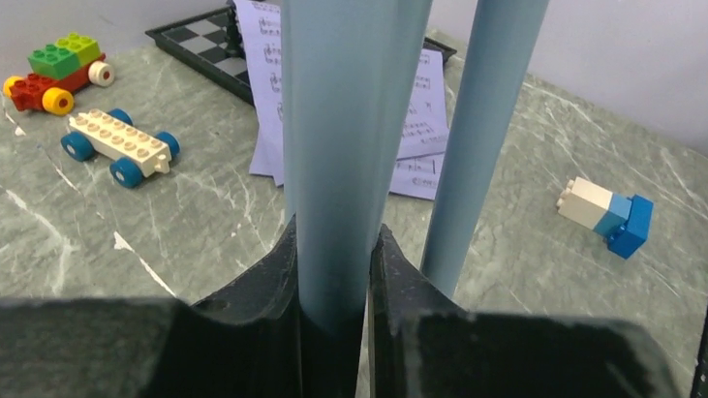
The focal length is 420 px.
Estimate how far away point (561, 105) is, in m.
0.611
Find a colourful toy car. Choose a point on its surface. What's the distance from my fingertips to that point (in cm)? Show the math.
Where the fingertips would meet: at (346, 230), depth ≈ 14.9 cm
Colourful toy car: at (67, 64), depth ≈ 45.2 cm
Ahead = object depth - fingertip depth = 45.2 - 14.9 = 30.3 cm
Right of the fingertips ≈ -31.8 cm
Down from the fingertips ≈ -14.5 cm
Straight-line distance = √(ahead² + right² + down²) = √(30.3² + (-31.8)² + (-14.5)²) = 46.3 cm
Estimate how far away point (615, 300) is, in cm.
37.3
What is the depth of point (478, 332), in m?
0.033
